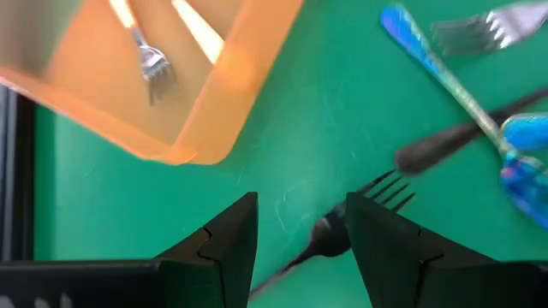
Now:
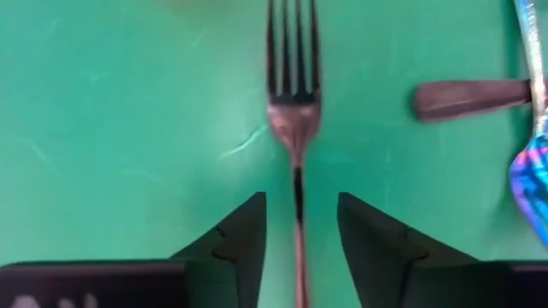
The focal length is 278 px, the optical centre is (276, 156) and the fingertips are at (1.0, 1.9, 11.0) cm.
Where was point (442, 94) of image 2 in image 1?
[415, 150]
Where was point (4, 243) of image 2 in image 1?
out of view
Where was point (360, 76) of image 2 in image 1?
[351, 160]
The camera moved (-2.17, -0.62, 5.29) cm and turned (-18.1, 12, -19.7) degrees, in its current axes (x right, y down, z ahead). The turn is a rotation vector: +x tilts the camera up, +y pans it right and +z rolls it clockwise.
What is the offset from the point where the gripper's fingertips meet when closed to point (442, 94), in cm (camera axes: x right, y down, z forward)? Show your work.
In image 1: (415, 150)
Lens distortion: small
Without the rotation = (415, 150) rotated by (18.1, -12, 19.7) degrees = (361, 101)
Parallax in x = 361 − 442 = -81 px
Pixels from centre = 361 − 276 = 85 px
Depth = (focal length × move right − pixels from centre × move ahead) / parallax = (278 × (-2.17) − 85 × 5.29) / (-81) = (-603.26 − 449.65) / (-81) = -1052.91 / (-81) = 13.0 cm
Right of the camera = (x − centre x) × depth / focal length = (442 − 276) × 13.0 / 278 = 7.8 cm
Down from the camera = (y − centre y) × depth / focal length = (94 − 156) × 13.0 / 278 = -2.9 cm
Offset = (right, down, depth) − fingertips = (7.8, -2.9, 13.0) − (1.0, 1.9, 11.0) = (6.8, -4.8, 2.0) cm
Between the fingers? no
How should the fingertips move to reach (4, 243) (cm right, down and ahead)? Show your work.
In image 1: out of view, so can't triangulate
Depth ≈ 13.9 cm
Right of the camera ≈ -13.8 cm
Down from the camera ≈ 4.4 cm
Offset = (right, down, depth) − fingertips = (-13.8, 4.4, 13.9) − (1.0, 1.9, 11.0) = (-14.8, 2.5, 2.9) cm
Between the fingers? no
